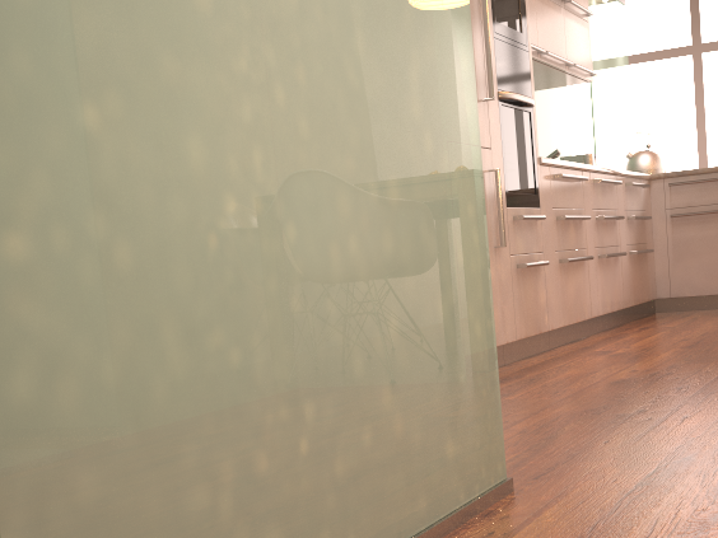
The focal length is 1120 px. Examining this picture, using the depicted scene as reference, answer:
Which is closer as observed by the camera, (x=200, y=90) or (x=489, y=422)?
(x=200, y=90)

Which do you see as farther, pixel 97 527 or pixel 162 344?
pixel 162 344

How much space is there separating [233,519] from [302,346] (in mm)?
275

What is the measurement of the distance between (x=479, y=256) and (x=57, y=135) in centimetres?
112

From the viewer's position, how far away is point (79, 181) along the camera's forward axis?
1.14 metres

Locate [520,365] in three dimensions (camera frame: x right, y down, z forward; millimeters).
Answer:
(672, 403, 4665)

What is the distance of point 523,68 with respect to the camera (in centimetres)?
518

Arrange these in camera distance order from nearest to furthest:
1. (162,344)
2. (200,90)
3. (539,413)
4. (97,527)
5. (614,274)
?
(97,527)
(162,344)
(200,90)
(539,413)
(614,274)

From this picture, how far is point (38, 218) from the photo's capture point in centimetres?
108

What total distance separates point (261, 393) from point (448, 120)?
0.80 metres

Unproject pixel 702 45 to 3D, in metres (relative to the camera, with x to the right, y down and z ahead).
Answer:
(3.62, -2.34, 12.13)

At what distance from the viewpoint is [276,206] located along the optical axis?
4.83ft

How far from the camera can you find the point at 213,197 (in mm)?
1343

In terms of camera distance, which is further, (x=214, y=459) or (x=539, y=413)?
(x=539, y=413)

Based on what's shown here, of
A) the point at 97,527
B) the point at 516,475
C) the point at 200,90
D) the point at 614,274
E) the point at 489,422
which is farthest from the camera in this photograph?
the point at 614,274

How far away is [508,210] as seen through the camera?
486cm

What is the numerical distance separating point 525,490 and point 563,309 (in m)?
3.40

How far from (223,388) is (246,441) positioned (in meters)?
0.08

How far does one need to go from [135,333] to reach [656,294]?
257 inches

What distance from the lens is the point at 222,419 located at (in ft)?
4.32

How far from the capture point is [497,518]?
6.37 feet

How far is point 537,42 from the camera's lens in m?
6.46

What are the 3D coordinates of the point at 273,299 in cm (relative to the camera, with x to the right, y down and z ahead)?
(-11, 4, 144)
